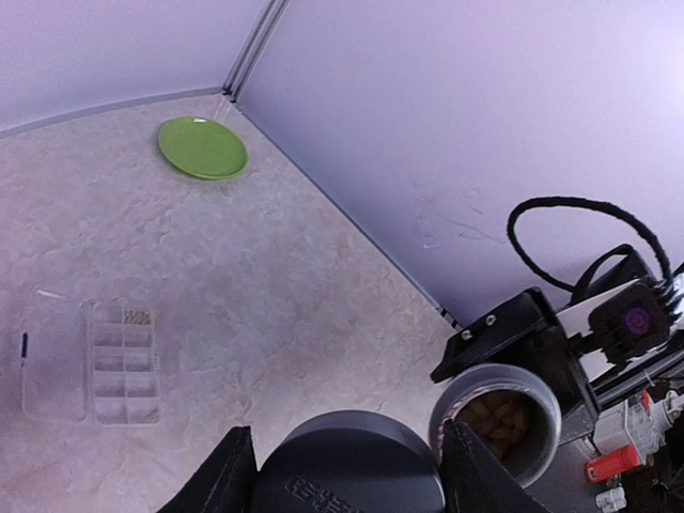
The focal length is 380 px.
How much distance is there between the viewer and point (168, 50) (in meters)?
0.54

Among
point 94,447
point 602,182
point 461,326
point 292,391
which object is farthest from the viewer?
point 461,326

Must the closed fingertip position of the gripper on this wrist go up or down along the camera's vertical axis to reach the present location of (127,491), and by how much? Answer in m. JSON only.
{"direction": "down", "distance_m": 0.153}

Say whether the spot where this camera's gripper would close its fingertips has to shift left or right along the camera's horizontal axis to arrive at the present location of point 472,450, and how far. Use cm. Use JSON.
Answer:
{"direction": "right", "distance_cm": 2.9}

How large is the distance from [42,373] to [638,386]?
909 mm

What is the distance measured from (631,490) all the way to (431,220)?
3.020 ft

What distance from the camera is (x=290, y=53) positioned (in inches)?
26.71

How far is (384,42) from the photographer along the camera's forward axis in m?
0.58

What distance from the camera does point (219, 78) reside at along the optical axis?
715 millimetres

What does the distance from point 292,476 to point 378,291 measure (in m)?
0.52

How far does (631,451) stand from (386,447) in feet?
2.64

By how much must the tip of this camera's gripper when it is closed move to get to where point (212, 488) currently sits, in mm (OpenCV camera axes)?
(-28, -4, -31)

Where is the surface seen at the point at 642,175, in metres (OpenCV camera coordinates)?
(0.473, -0.128, 0.456)

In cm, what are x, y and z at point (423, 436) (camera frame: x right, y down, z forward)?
(10.8, 24.0, 46.1)

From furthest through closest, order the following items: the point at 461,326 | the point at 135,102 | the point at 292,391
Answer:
the point at 461,326, the point at 135,102, the point at 292,391

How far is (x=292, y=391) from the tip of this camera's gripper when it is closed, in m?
0.33

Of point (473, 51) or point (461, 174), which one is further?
point (461, 174)

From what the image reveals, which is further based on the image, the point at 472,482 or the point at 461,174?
the point at 461,174

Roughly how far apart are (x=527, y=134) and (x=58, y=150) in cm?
70.1

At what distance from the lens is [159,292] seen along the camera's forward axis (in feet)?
1.27

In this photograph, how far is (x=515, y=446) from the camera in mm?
113

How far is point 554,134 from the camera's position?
51.1 cm

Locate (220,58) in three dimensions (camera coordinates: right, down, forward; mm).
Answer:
(-247, -401, 662)

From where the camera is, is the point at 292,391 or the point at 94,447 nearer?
the point at 94,447

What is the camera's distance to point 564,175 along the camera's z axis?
0.53m

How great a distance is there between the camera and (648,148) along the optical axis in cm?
43.5

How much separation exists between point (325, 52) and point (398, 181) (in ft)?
0.93
